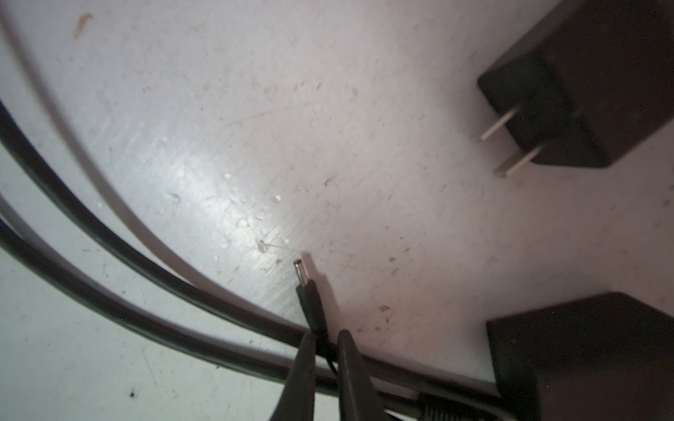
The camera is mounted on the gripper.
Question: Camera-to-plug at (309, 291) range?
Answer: 9.5 cm

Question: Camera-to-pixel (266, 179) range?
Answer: 8.9 cm

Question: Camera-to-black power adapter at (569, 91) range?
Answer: 5.5 cm

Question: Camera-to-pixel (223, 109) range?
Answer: 8.5 cm

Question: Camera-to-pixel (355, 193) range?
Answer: 8.8 cm

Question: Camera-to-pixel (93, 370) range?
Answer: 11.5 cm

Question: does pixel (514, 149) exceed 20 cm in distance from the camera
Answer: Nope

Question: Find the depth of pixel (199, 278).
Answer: 10.0 cm

